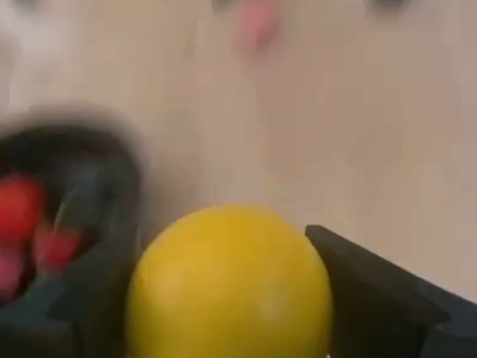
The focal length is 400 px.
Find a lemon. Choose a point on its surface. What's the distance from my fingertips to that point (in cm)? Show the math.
Where the fingertips would meet: at (227, 254), depth ~ 10.9 cm
Lemon: at (231, 304), depth ~ 7.0 cm
Forward = object depth - fingertip depth = 7.0 - 10.9 = -3.9 cm
Right of the fingertips ~ -0.3 cm
Down from the fingertips ~ 0.2 cm
Distance = sqrt(forward**2 + right**2 + down**2) = sqrt((-3.9)**2 + (-0.3)**2 + 0.2**2) = 3.9 cm
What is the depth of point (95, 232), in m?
0.279
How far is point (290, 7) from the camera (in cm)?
30.7
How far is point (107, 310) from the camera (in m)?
0.071
